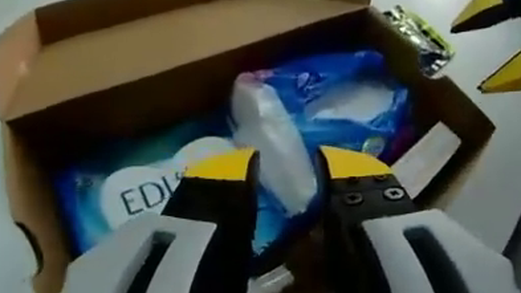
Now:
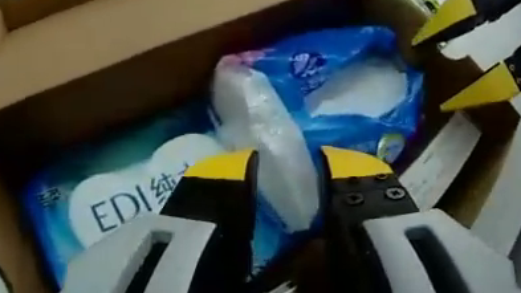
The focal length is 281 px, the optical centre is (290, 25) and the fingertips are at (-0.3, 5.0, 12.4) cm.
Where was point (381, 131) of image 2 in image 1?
[366, 133]
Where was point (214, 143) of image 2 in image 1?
[228, 144]
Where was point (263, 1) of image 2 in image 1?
[273, 30]
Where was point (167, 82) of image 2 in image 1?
[191, 93]
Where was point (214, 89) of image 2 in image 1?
[231, 99]
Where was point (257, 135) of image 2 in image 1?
[265, 136]
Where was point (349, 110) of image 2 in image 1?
[340, 116]
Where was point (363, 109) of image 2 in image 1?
[353, 115]
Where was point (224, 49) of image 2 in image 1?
[241, 68]
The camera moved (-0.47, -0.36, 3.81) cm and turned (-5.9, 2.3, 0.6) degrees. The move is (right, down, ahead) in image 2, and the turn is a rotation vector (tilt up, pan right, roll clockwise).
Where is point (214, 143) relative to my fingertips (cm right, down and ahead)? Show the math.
In image 1: (228, 144)
Lens distortion: large, but it mostly cancels out here
Without the rotation = (228, 144) rotated by (5.9, -2.3, -0.6) degrees = (220, 113)
Shift in y = 113 − 143 = -30 px
Pixels from centre = 113 − 25 = 88 px
Depth = (focal length × move down − pixels from centre × move ahead) / shift = (281 × (-0.36) − 88 × 3.81) / (-30) = (-101.16 − 335.28) / (-30) = -436.44 / (-30) = 14.5 cm
Right of the camera ≈ -4.3 cm
Down from the camera ≈ 6.7 cm
From the fingertips = (right, down, depth) − fingertips = (-4.3, 6.7, 14.5) − (-0.3, 5.0, 12.4) = (-4.0, 1.7, 2.1) cm
Between the fingers? no
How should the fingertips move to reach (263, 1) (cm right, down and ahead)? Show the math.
In image 1: (273, 30)
Lens distortion: small
Without the rotation = (273, 30) rotated by (5.9, -2.3, -0.6) degrees = (261, 1)
Shift in x = 261 − 263 = -2 px, too small to triangulate
Estimated depth ≈ 15.7 cm
Right of the camera = (x − centre x) × depth / focal length = (263 − 290) × 15.7 / 281 = -1.5 cm
Down from the camera = (y − centre y) × depth / focal length = (1 − 25) × 15.7 / 281 = -1.3 cm
From the fingertips = (right, down, depth) − fingertips = (-1.5, -1.3, 15.7) − (-0.3, 5.0, 12.4) = (-1.2, -6.3, 3.3) cm
Between the fingers? no
